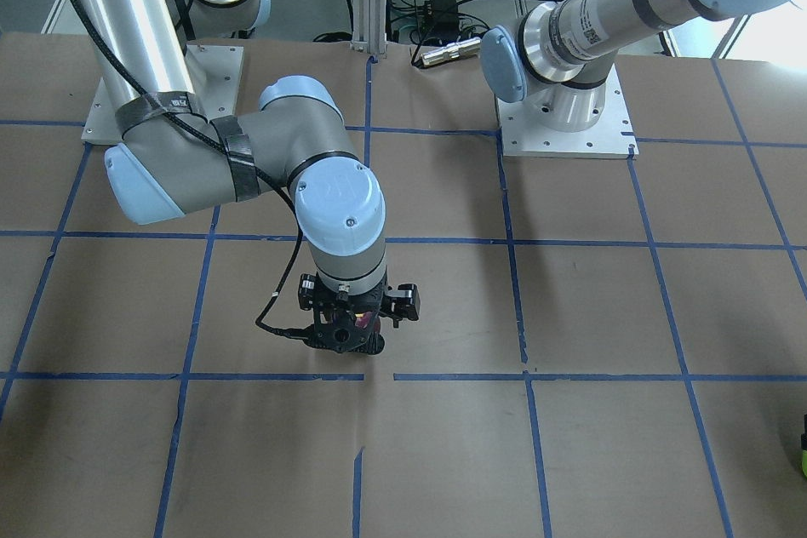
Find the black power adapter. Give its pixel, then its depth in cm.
(438, 16), 228.6 cm
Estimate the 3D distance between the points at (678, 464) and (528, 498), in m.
0.217
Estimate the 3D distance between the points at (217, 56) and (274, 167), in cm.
72.4
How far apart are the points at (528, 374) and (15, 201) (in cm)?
87.2
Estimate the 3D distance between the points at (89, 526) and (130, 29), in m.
0.587
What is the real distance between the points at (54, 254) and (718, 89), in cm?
125.8
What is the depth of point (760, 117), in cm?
115.4
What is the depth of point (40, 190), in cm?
99.0
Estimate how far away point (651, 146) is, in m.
1.100
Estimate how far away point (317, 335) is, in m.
0.630
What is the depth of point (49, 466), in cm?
77.1
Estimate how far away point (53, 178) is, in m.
1.003
